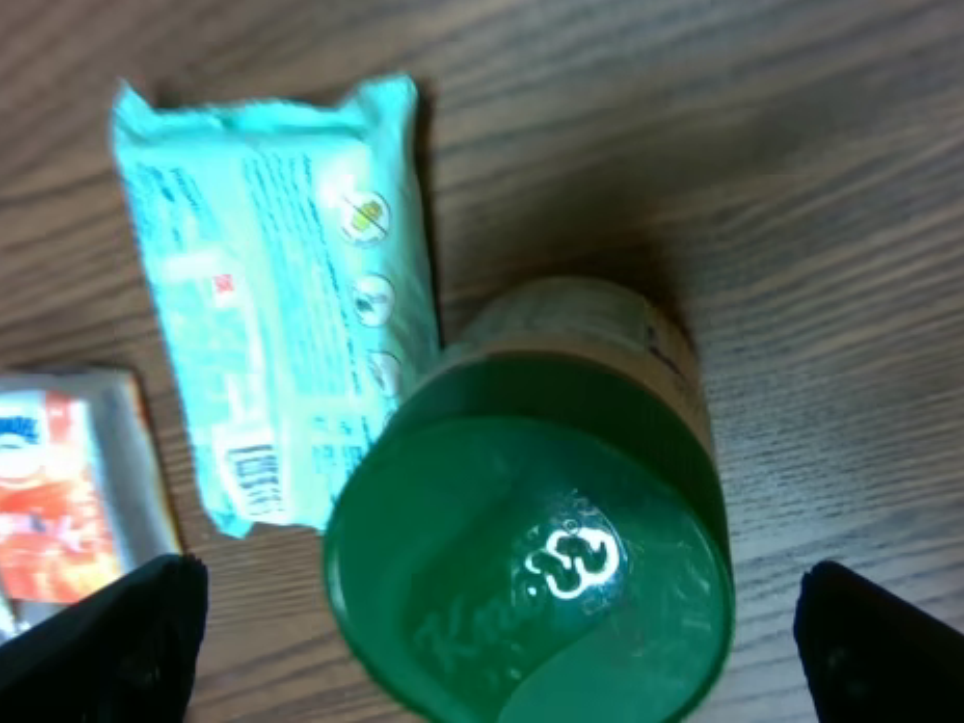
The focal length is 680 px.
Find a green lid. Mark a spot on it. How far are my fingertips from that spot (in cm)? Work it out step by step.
Where the fingertips would meet: pixel (503, 593), depth ≈ 9.5 cm
Green lid: pixel (532, 578), depth ≈ 10.3 cm
Ahead = object depth − fingertip depth = 10.3 − 9.5 = 0.8 cm
Right of the fingertips ≈ 0.4 cm
Down from the fingertips ≈ 0.1 cm
Straight-line distance = √(ahead² + right² + down²) = √(0.8² + 0.4² + 0.1²) = 0.9 cm
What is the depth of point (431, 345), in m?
0.177
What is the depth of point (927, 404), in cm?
16.4
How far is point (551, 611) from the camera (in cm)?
10.3
